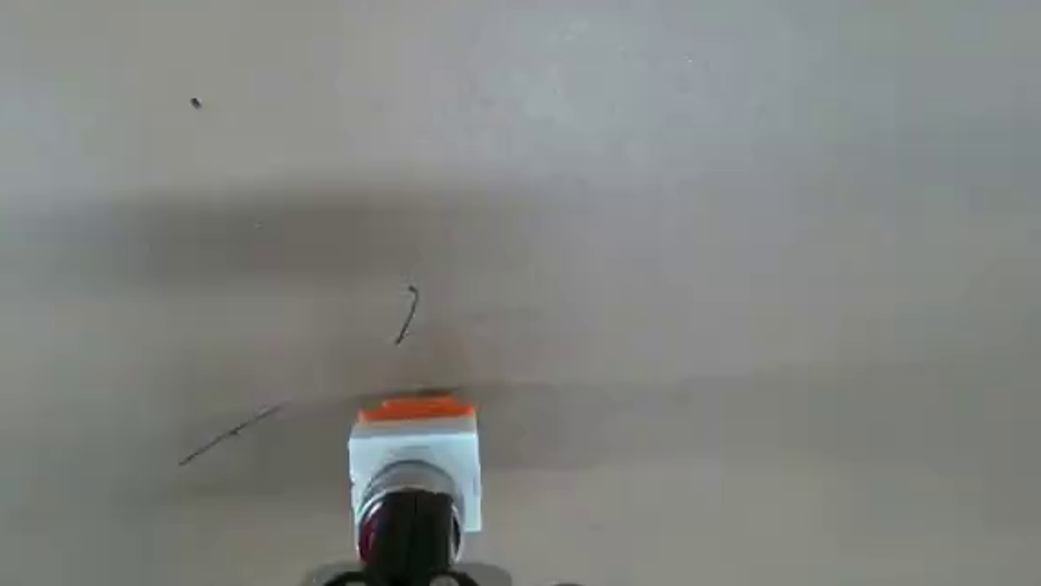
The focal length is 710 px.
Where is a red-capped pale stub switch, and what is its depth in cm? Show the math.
Pixel: (432, 432)
Edges: (350, 467), (479, 463)
Size in the image = √((479 - 350)² + (467 - 463)²) = 129 px
Actual size ≈ 3.6 cm
Depth = focal length · actual size / size in the image = 710 · 3.6 / 129 = 19.8 cm
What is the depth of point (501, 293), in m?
0.236
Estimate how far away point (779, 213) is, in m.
0.233
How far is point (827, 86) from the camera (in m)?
0.226
